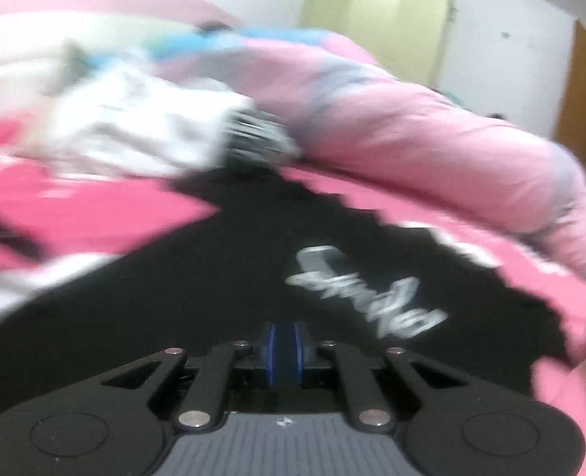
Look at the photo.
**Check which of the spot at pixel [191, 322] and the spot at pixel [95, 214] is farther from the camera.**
The spot at pixel [95, 214].

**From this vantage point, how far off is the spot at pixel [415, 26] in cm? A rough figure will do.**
~167 cm.

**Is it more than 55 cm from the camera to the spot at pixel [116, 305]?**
No.

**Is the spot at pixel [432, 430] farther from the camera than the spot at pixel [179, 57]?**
No.

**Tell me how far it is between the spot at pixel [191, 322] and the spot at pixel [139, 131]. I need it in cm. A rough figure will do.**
~38 cm.

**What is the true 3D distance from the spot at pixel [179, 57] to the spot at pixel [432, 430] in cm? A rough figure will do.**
~76 cm.

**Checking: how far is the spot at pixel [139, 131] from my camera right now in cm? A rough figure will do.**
~45 cm.

